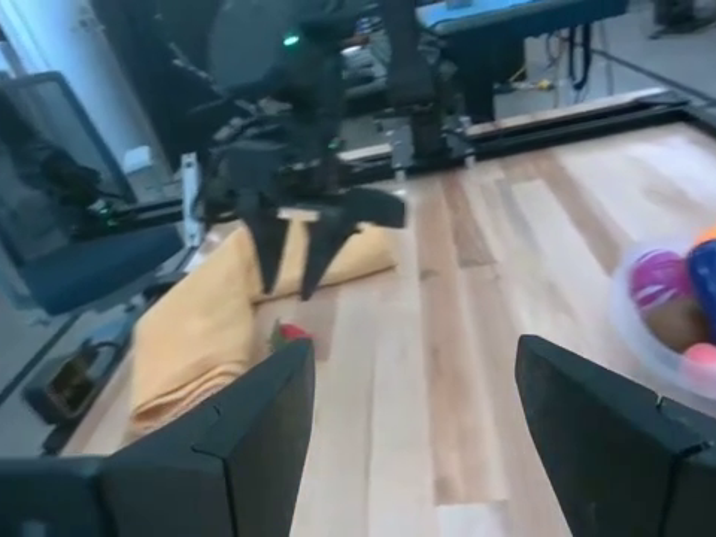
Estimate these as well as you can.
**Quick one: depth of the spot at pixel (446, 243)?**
About 560 mm

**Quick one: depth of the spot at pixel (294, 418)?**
About 86 mm

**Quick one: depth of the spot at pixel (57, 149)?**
About 788 mm

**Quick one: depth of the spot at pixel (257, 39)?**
About 332 mm

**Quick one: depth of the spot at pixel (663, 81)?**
About 3464 mm

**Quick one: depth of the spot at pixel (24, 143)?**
About 755 mm

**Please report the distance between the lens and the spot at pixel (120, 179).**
About 1884 mm

